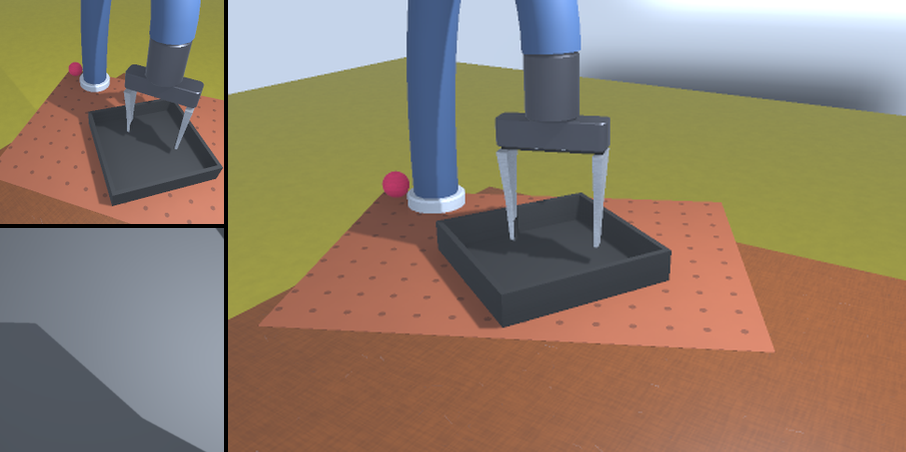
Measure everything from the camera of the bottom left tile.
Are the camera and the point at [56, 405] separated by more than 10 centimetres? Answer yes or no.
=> Yes
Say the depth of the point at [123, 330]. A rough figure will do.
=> The depth is 13 centimetres.
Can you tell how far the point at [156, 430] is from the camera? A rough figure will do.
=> I'd say 14 centimetres.
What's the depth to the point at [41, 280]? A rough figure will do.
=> Roughly 12 centimetres from the viewpoint.
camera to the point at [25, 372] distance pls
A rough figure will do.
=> Roughly 13 centimetres from the viewpoint.
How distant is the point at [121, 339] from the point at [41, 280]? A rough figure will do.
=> Roughly 3 centimetres in a straight line.
